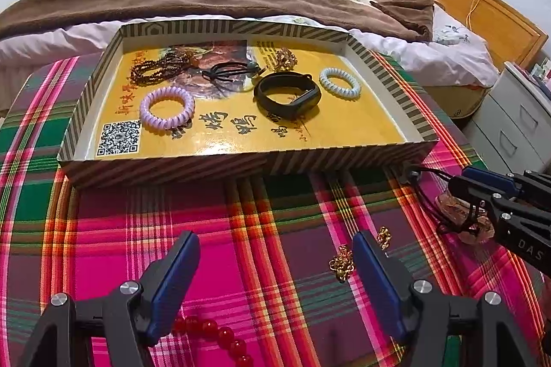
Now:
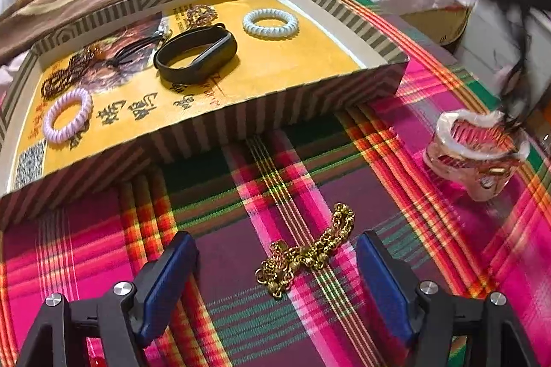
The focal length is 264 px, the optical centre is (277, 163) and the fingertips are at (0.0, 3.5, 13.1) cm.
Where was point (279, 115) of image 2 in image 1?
[353, 161]
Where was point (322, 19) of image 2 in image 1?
[377, 88]
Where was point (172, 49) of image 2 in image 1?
[268, 83]
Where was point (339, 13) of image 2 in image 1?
[393, 90]
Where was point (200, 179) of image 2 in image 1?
[292, 193]
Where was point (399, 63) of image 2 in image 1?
[432, 141]
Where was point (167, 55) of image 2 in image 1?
[264, 87]
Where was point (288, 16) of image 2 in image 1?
[353, 80]
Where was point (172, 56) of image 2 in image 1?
[266, 88]
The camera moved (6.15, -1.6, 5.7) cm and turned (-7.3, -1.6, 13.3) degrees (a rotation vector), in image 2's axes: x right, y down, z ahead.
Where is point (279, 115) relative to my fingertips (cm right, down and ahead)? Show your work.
In image 1: (353, 161)
Lens distortion: small
Without the rotation = (353, 161) rotated by (7.3, 1.6, -13.3) degrees = (356, 109)
Disparity in x = 356 − 279 = 77 px
Pixels from centre = 356 − 277 = 79 px
Depth = (focal length × move right − pixels from centre × move ahead) / disparity = (264 × 6.15 − 79 × 5.7) / 77 = (1623.6 − 450.3) / 77 = 1173.3 / 77 = 15.2 cm
Right of the camera = (x − centre x) × depth / focal length = (279 − 277) × 15.2 / 264 = 0.1 cm
Down from the camera = (y − centre y) × depth / focal length = (115 − 163) × 15.2 / 264 = -2.8 cm
Offset = (right, down, depth) − fingertips = (0.1, -2.8, 15.2) − (0.0, 3.5, 13.1) = (0.1, -6.3, 2.1) cm
Between the fingers? no
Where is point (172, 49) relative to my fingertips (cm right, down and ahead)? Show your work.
In image 1: (268, 83)
Lens distortion: too large to triangulate
Estimated depth ≈ 18.9 cm
Right of the camera ≈ -8.6 cm
Down from the camera ≈ -9.3 cm
Offset = (right, down, depth) − fingertips = (-8.6, -9.3, 18.9) − (0.0, 3.5, 13.1) = (-8.6, -12.8, 5.8) cm
Between the fingers? no
